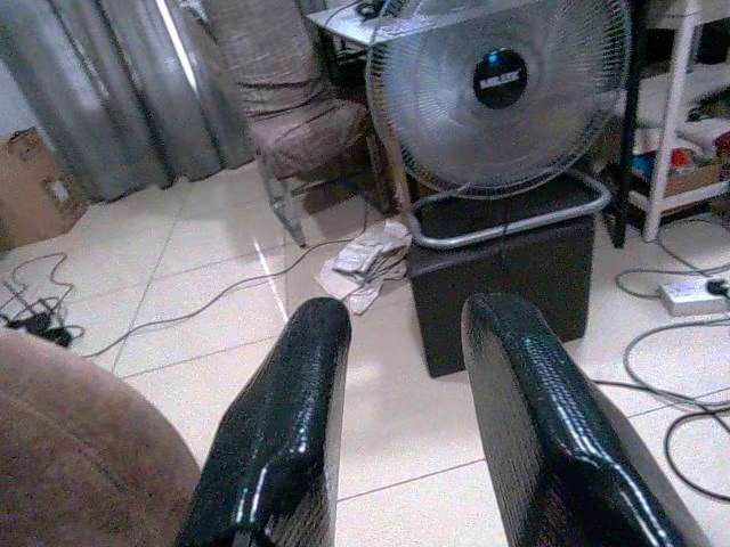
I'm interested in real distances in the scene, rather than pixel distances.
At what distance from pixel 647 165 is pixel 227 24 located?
4.612ft

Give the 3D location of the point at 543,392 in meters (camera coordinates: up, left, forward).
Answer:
(-0.016, -0.024, 0.063)

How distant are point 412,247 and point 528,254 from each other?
0.224m

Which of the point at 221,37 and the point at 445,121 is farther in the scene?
the point at 221,37

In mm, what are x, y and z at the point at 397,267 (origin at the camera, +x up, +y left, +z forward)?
(20, -83, 1335)

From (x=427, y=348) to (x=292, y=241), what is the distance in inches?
32.92

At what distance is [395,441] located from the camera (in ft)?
3.062

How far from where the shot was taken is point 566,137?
85.0 cm

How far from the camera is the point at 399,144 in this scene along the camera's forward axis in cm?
86.4

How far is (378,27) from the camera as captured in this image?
2.650 ft

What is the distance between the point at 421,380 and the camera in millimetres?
1039

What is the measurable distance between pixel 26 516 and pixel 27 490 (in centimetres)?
2.6

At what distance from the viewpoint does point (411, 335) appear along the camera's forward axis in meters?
1.156

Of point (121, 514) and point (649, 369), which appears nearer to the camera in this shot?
point (121, 514)

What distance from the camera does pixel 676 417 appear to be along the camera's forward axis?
2.780ft

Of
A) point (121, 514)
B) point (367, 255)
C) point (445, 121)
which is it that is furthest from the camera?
point (367, 255)

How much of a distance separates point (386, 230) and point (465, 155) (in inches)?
22.07

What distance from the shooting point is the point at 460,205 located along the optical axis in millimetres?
986

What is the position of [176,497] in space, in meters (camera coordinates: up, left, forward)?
(-0.230, 0.198, 0.477)

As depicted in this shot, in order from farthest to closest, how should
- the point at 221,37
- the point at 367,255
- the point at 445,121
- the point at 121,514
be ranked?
the point at 221,37 > the point at 367,255 > the point at 445,121 > the point at 121,514

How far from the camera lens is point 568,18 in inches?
30.03

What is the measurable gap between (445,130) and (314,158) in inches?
28.28

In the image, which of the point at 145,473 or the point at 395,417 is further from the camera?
the point at 395,417
